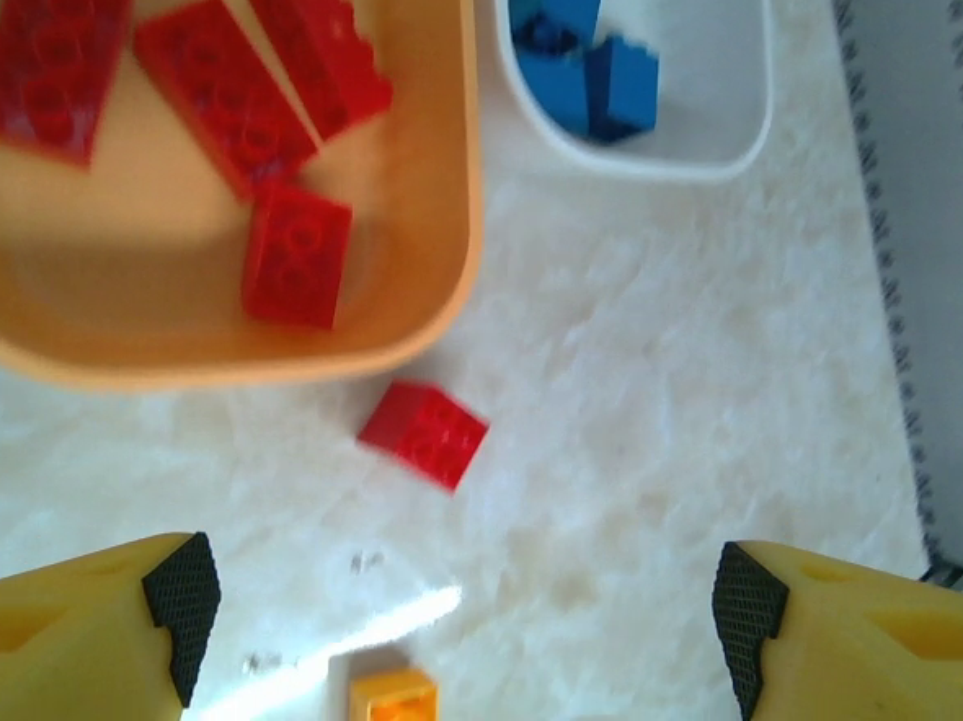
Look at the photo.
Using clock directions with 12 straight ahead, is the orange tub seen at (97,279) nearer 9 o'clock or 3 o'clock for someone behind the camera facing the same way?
9 o'clock
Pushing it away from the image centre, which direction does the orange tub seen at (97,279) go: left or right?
Left
